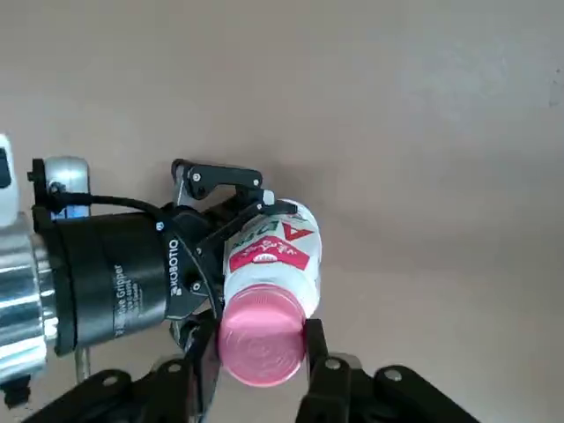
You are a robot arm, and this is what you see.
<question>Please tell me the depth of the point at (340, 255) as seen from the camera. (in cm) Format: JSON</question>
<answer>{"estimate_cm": 34.5}</answer>
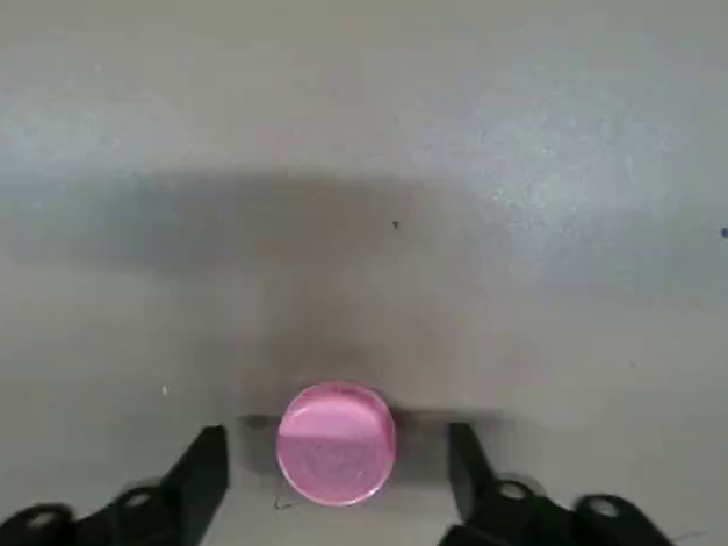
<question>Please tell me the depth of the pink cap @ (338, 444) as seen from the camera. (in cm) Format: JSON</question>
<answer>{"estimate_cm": 14.3}</answer>
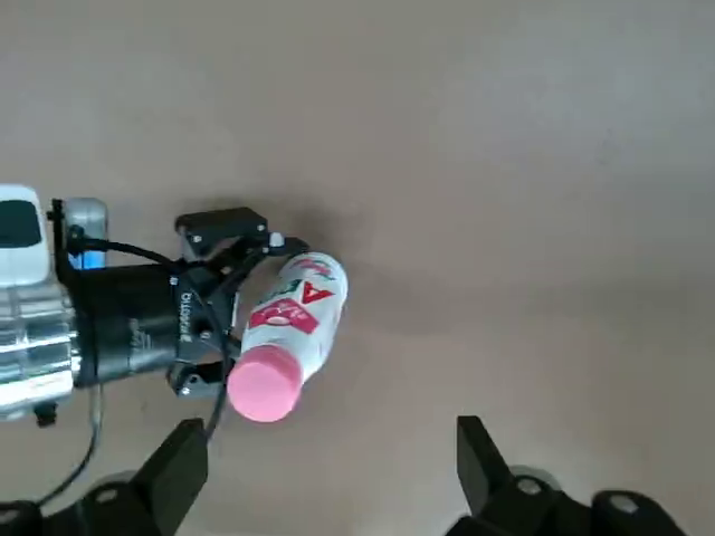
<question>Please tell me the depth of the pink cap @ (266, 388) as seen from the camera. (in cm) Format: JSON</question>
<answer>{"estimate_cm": 23.7}</answer>
